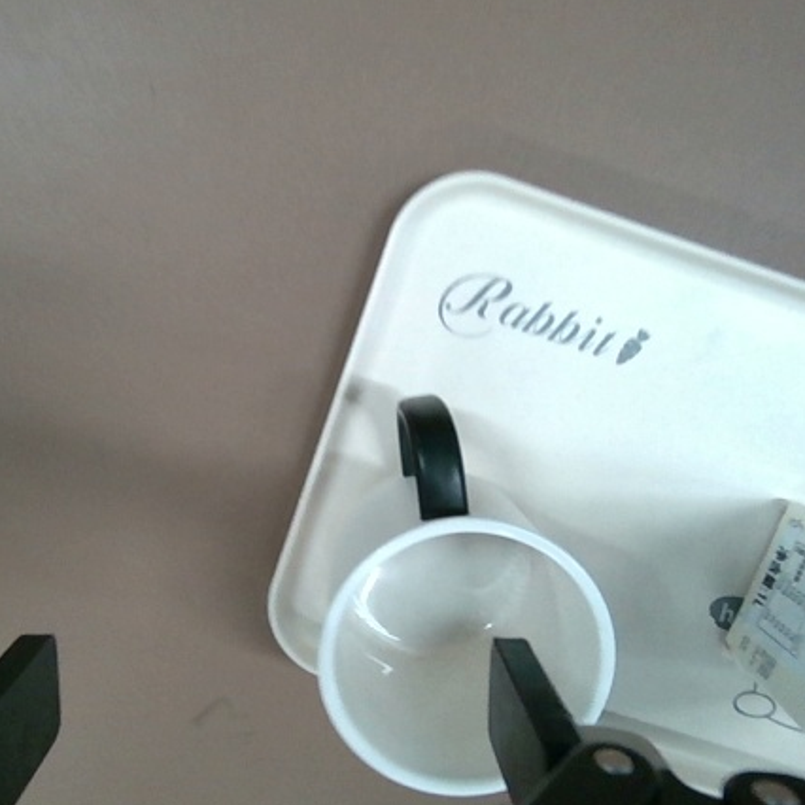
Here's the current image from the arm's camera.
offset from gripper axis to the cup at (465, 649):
right by 2.9 in, down by 2.4 in
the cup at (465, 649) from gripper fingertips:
7.0 in
